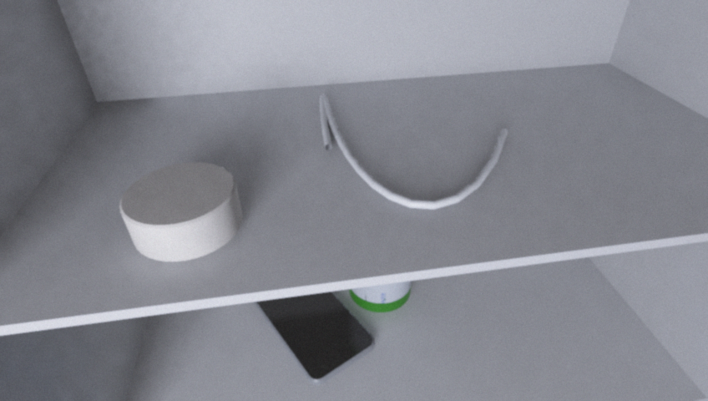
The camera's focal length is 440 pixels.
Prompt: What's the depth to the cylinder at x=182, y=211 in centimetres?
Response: 23cm

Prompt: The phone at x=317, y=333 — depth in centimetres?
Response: 44cm

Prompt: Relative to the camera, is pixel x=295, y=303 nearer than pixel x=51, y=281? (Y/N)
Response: N

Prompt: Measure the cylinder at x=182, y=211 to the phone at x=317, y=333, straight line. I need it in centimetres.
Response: 25cm

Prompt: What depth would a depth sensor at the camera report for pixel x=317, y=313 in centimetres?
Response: 46cm

